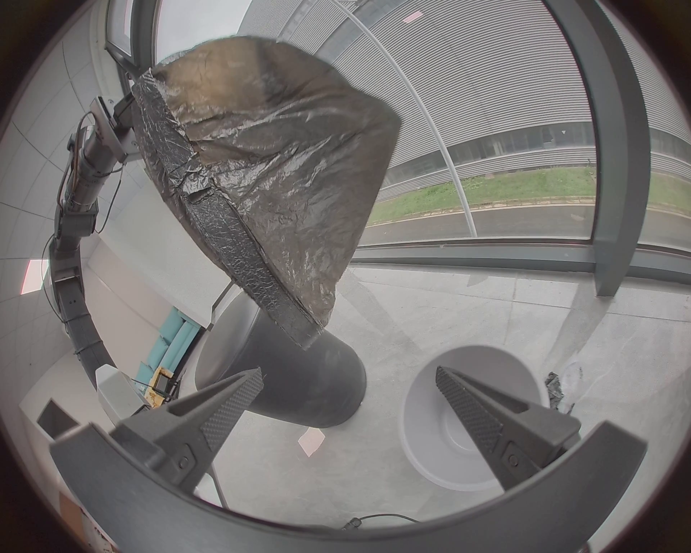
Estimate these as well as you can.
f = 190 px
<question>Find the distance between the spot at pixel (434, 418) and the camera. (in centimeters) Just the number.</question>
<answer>33.2</answer>
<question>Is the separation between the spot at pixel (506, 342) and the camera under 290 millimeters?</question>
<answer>No.</answer>
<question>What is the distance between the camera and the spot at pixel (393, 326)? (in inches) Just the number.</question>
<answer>25.6</answer>
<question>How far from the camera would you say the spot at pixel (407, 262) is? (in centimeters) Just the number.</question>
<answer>79.2</answer>
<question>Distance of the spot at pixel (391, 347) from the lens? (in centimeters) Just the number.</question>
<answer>60.1</answer>
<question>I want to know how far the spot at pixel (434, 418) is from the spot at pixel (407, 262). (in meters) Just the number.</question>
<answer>0.601</answer>
